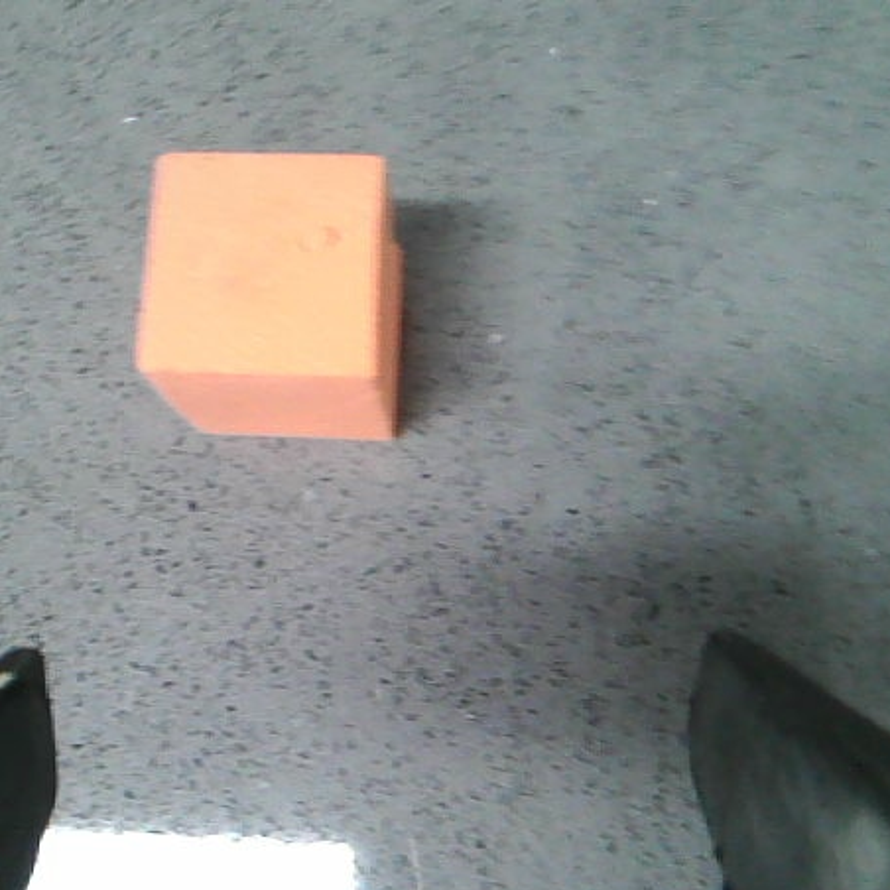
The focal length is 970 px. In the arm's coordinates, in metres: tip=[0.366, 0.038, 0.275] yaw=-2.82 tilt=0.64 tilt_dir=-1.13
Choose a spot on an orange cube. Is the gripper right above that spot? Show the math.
Orange cube: at (272, 260)
Where the gripper would land: (443, 717)
Gap right in the image: about -0.036 m
Gap up in the image: about 0.112 m
Image right, in the arm's axes = (cos(yaw), sin(yaw)) = (cos(-2.82), sin(-2.82)) = (-0.949, -0.316)
Image up, in the arm's axes = (-sin(yaw), cos(yaw)) = (0.316, -0.949)
Move = gap right * image right + gap up * image up = -0.036 * (-0.949, -0.316) + 0.112 * (0.316, -0.949) = (0.070, -0.095) m
New position = tip + move = (0.366, 0.038) + (0.070, -0.095) = (0.436, -0.057) m
Distance to move = sqrt(0.070^2 + (-0.095)^2) = 0.118 m
Lined up (within 0.02 m)? 0.118 >= 0.02, so no
